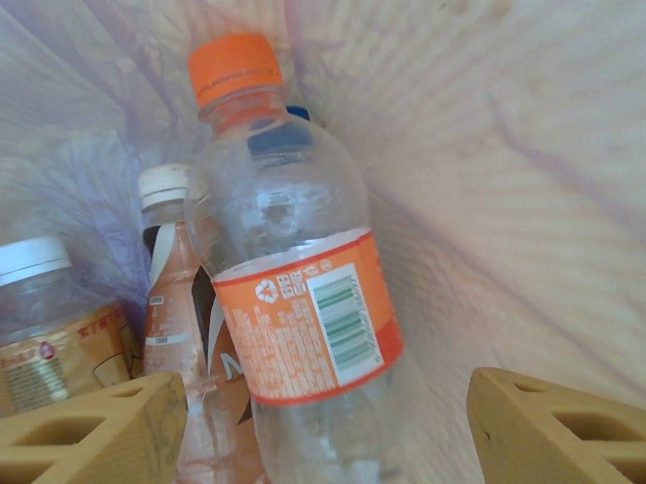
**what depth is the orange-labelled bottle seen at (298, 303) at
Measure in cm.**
I'd estimate 11.4 centimetres.

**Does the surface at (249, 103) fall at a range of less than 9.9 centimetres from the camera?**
No.

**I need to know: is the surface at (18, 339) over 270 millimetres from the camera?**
No.

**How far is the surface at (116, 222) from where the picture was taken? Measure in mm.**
Estimated at 208 millimetres.

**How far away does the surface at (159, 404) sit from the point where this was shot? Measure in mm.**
The depth is 81 millimetres.

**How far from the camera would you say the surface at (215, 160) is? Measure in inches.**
Estimated at 5.0 inches.

